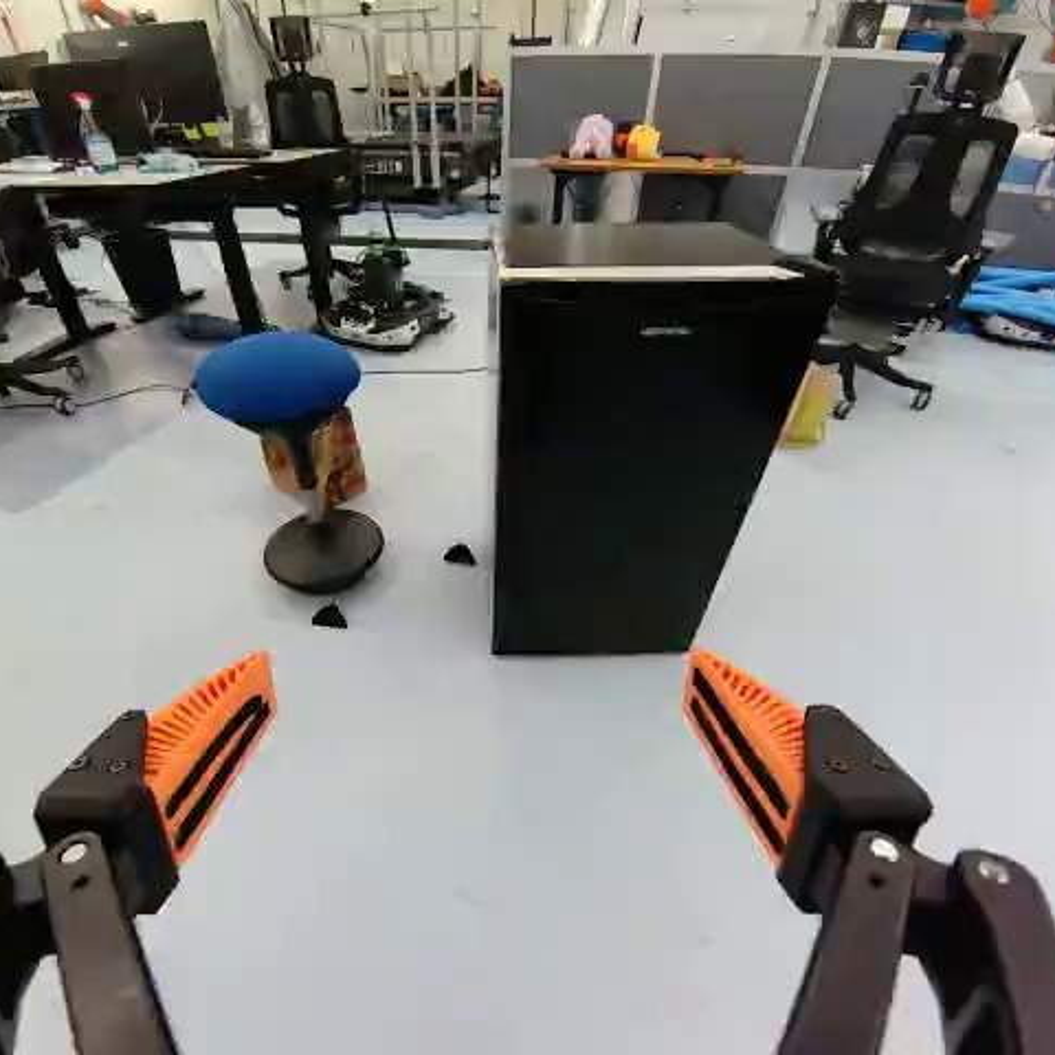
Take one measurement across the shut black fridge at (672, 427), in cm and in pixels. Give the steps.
Real span ≈ 45.4 cm
Edge pixels: (494, 426), (780, 428)
Apparent span = √((780 − 494)² + (428 − 426)²) = 286 px
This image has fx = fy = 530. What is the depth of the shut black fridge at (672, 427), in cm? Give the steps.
Depth = focal length × real span ÷ apparent span = 530 × 45.4 ÷ 286 = 84.1 cm
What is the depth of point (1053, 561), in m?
1.431
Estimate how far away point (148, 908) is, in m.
0.117
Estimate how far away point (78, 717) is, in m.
1.081
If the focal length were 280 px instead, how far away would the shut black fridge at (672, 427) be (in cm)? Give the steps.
Depth = focal length × real span ÷ apparent span = 280 × 45.4 ÷ 286 = 44.4 cm
